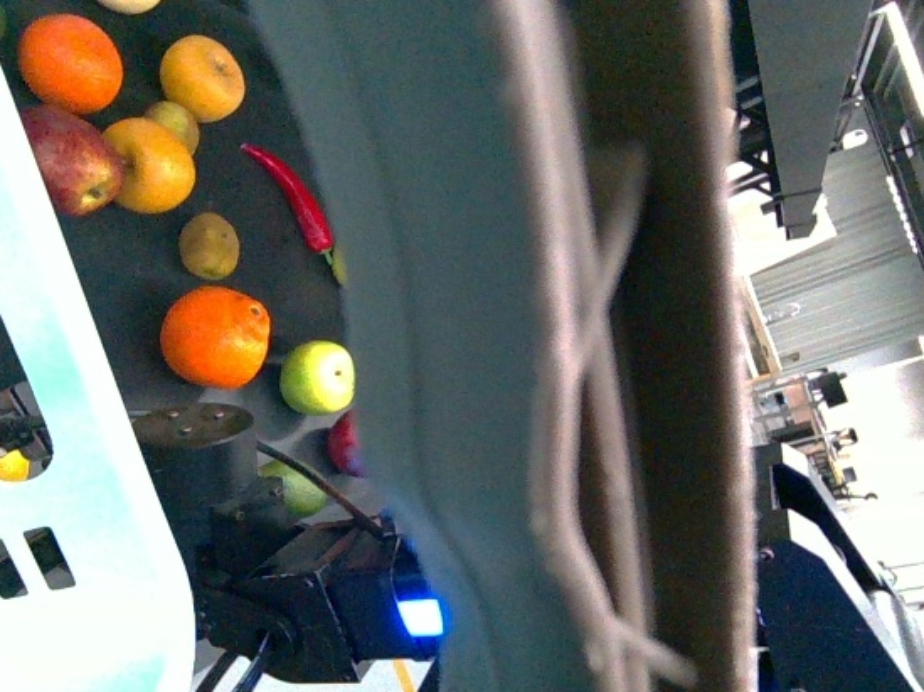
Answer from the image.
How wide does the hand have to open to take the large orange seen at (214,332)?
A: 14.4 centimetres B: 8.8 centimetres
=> B: 8.8 centimetres
